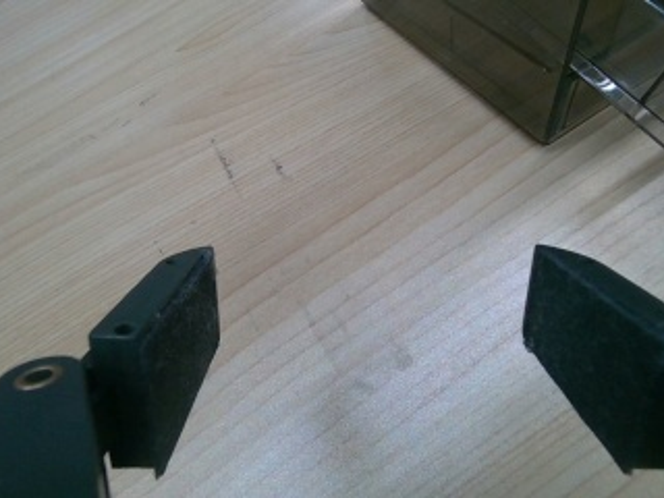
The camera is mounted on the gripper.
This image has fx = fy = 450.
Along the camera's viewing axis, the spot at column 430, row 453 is 5 in out.
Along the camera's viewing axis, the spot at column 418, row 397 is 6 in out.
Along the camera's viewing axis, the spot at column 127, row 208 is 8 in out.
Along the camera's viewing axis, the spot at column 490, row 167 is 7 in out.
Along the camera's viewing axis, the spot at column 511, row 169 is 7 in out.
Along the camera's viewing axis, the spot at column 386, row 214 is 7 in out.
